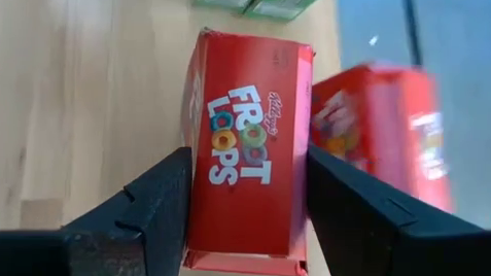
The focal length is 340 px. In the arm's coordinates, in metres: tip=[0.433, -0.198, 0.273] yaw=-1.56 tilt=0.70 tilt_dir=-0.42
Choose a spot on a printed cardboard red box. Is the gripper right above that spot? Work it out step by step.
Printed cardboard red box: pixel (250, 169)
Spot straight below the gripper: (251, 159)
Gap right in the image ≈ -0.007 m
Gap up in the image ≈ -0.004 m
Image right, in the arm's axes = (cos(yaw), sin(yaw)) = (cos(-1.56), sin(-1.56)) = (0.011, -1.000)
Image up, in the arm's axes = (-sin(yaw), cos(yaw)) = (1.000, 0.011)
Move = gap right * image right + gap up * image up = -0.007 * (0.011, -1.000) + (-0.004) * (1.000, 0.011) = (-0.004, 0.007) m
Target = tip + move = (0.433, -0.198) + (-0.004, 0.007) = (0.429, -0.191) m
Distance to move = sqrt((-0.004)^2 + 0.007^2) = 0.008 m
Lined up (within 0.02 m)? 0.008 < 0.02, so yes
